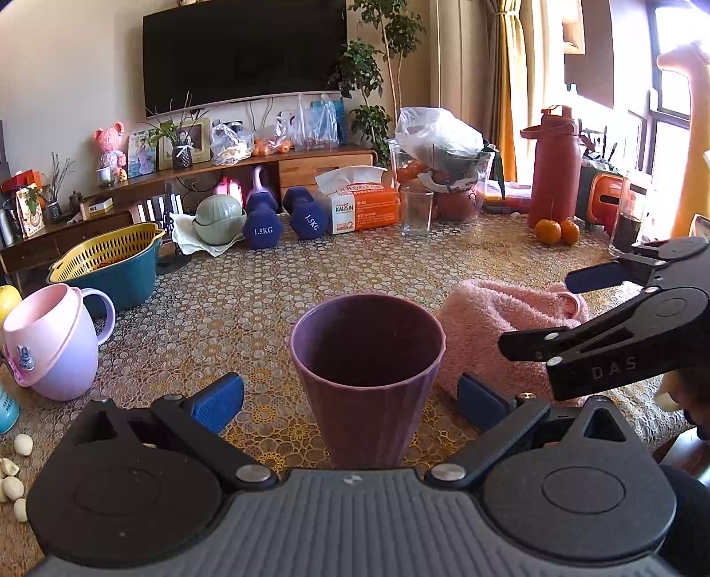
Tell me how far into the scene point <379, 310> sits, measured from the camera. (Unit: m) 0.20 m, roughly.
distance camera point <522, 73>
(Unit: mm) Estimated at 1288 mm.
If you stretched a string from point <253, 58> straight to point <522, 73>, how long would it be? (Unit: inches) roughly 58 in
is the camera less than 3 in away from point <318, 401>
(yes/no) no
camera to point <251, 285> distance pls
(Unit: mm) It's 426 mm away.
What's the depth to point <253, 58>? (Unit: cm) Close to 147 cm.
